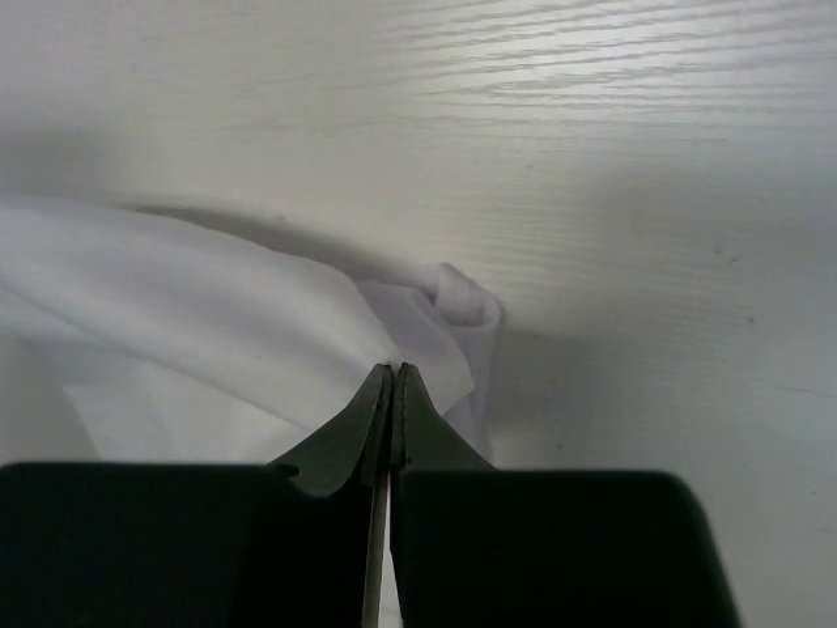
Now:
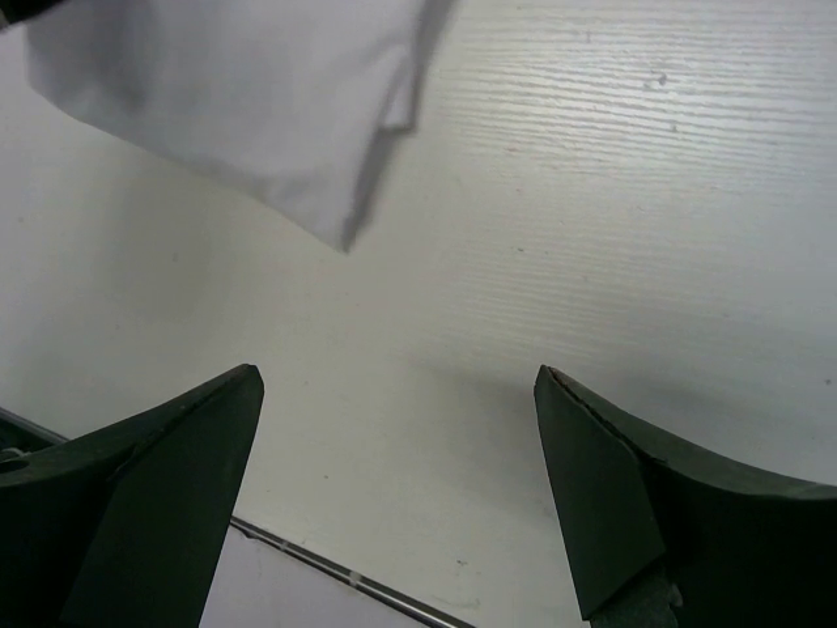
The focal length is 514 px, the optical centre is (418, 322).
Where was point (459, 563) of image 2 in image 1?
out of view
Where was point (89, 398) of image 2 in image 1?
hidden
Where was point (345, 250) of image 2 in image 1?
hidden
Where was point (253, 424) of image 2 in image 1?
on the gripper
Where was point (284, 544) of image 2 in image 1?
out of view
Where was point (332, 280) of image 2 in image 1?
hidden
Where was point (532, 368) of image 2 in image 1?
hidden
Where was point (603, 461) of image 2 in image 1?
on the gripper
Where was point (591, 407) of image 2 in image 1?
on the gripper
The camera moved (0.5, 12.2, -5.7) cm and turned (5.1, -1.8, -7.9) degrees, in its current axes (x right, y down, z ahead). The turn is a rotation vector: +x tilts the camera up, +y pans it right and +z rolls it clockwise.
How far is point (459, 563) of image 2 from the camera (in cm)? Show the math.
In image 1: out of view, so can't triangulate
Depth: about 32.8 cm
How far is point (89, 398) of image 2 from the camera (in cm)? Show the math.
In image 1: hidden, so can't triangulate
Depth: about 47.0 cm
